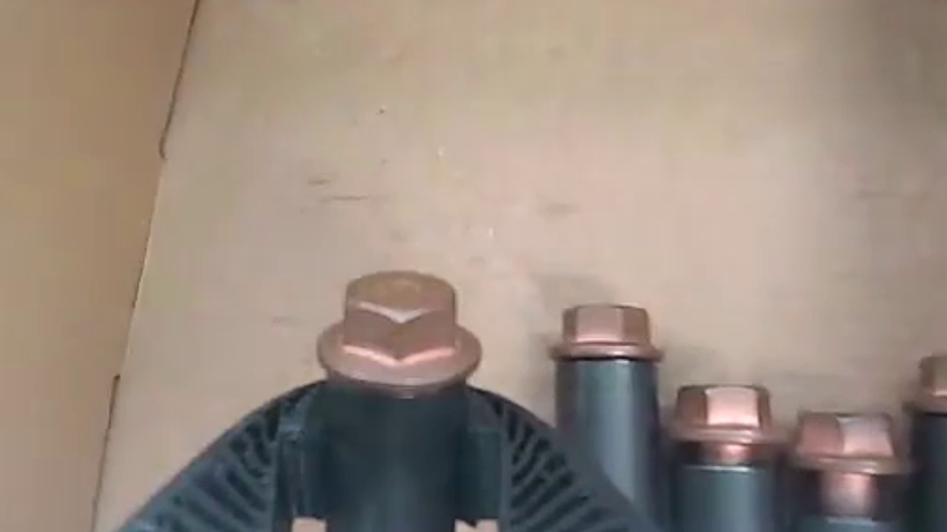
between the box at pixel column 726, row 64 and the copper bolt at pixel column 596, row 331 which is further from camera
the box
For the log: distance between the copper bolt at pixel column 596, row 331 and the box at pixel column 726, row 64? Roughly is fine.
7 centimetres
